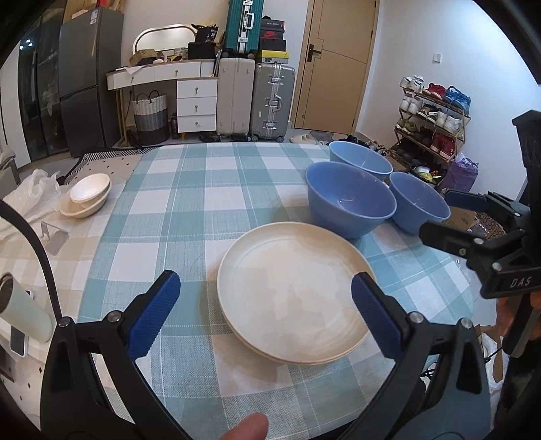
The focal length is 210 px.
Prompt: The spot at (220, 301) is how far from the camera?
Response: 10.0 inches.

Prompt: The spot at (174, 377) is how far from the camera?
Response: 7.7 inches.

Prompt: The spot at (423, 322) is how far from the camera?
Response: 2.4 inches.

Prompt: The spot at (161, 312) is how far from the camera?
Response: 3.4 inches.

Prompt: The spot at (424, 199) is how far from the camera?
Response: 19.9 inches.

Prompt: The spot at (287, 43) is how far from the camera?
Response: 84.1 inches.

